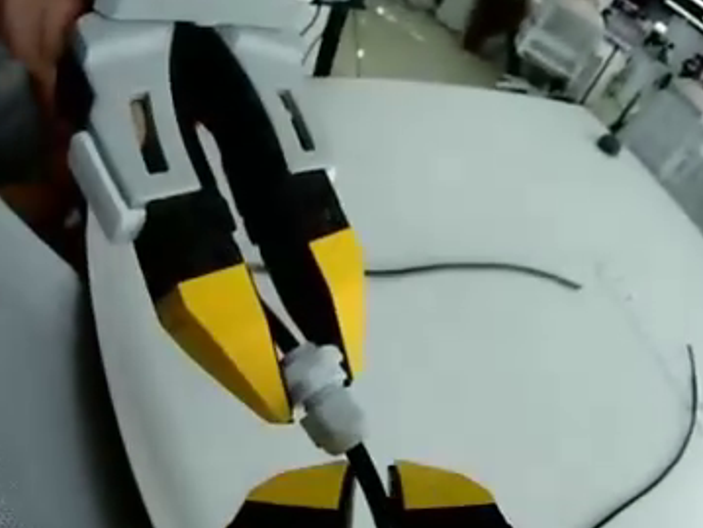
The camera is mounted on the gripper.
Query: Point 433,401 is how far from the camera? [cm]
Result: 31.7 centimeters
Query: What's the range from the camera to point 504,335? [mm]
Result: 381 millimeters
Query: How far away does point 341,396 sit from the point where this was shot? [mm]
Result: 114 millimeters
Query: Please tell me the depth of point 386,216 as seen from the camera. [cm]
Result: 43.9 centimeters
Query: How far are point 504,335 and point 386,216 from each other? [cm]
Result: 17.4 centimeters
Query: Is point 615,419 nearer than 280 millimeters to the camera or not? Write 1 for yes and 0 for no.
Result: 0
